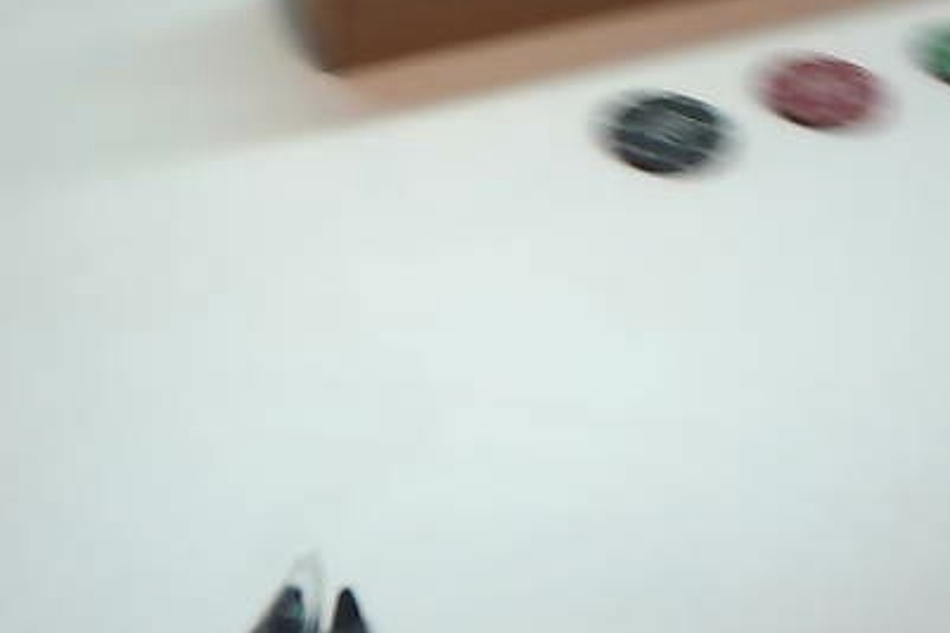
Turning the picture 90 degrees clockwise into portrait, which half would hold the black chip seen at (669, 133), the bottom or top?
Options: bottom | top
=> bottom
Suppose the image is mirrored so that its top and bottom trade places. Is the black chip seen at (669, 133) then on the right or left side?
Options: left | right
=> right
